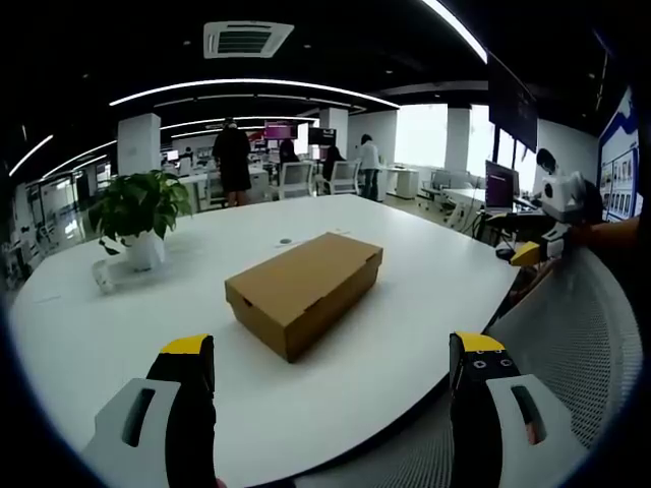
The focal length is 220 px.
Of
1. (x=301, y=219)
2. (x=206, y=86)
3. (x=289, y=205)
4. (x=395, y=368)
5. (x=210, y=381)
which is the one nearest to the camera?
(x=210, y=381)

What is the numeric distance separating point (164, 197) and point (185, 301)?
1.081ft

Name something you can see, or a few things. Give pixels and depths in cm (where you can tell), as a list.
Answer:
- closed brown cardboard shoe box [303,291]: 32.5 cm
- round white tabletop [407,336]: 35.0 cm
- windows [422,137]

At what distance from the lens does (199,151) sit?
542.0 centimetres

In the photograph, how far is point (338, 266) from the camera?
397 millimetres

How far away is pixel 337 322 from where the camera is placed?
15.18 inches

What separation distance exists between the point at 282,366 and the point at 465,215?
9.778 feet

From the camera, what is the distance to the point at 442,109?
4151 millimetres

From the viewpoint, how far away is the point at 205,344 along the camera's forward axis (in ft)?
0.293

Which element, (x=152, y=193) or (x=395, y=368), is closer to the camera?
(x=395, y=368)

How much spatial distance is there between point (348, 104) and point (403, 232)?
647.6 cm

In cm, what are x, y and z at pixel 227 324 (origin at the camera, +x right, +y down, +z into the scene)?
(-20.2, 15.7, 35.6)

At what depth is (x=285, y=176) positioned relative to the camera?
2691mm

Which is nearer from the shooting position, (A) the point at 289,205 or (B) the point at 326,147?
(A) the point at 289,205

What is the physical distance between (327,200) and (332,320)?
991 millimetres

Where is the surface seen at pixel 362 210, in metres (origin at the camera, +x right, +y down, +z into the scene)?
(0.155, -0.165, 1.099)

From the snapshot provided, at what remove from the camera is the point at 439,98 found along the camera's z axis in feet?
13.279

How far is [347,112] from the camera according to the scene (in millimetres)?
6333
